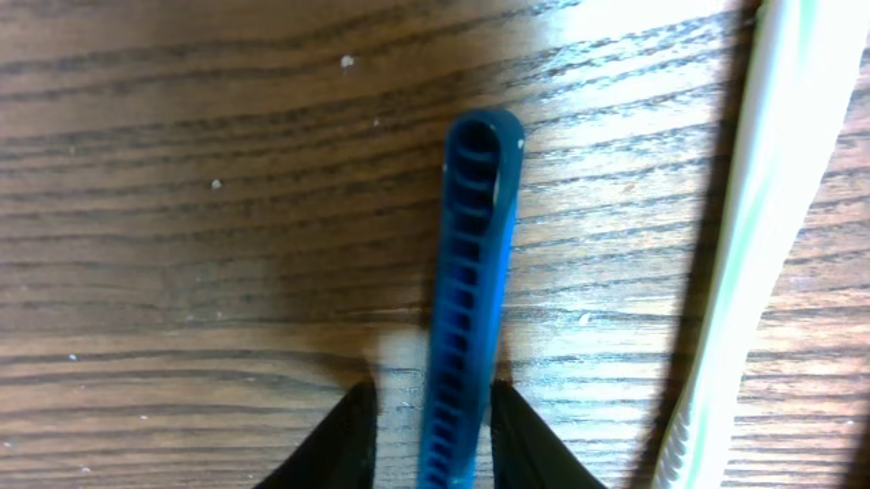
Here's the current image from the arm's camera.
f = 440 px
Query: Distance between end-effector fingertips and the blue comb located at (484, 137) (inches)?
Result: 2.3 inches
